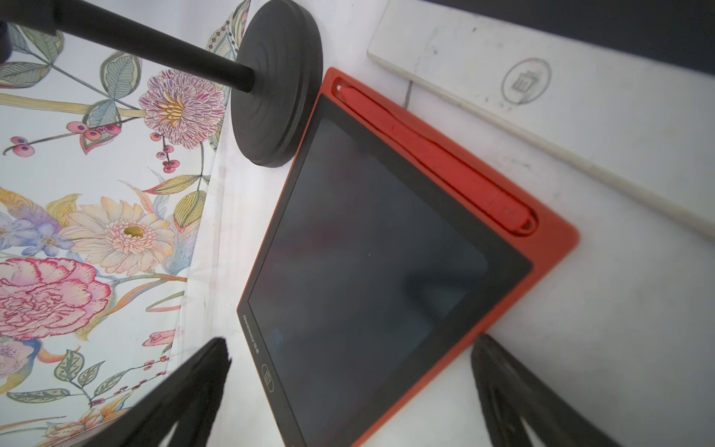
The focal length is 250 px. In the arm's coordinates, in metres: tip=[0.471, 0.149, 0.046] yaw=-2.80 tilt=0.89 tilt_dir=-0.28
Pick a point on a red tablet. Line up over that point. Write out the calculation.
Red tablet: at (406, 246)
Spot straight below the gripper: (398, 331)
Offset right in the picture ≈ 0.004 m
Offset up in the picture ≈ 0.038 m
Picture right, in the arm's axes = (cos(yaw), sin(yaw)) = (cos(-2.80), sin(-2.80)) = (-0.942, -0.335)
Picture up, in the arm's axes = (-sin(yaw), cos(yaw)) = (0.335, -0.942)
Move = offset right × picture right + offset up × picture up = 0.004 × (-0.942, -0.335) + 0.038 × (0.335, -0.942) = (0.009, -0.037) m
Target = tip + move = (0.471, 0.149) + (0.009, -0.037) = (0.480, 0.112) m
Distance to move = √(0.009² + (-0.037)²) = 0.038 m
Lined up to begin with (within 0.02 m)? 0.038 ≥ 0.02, so no
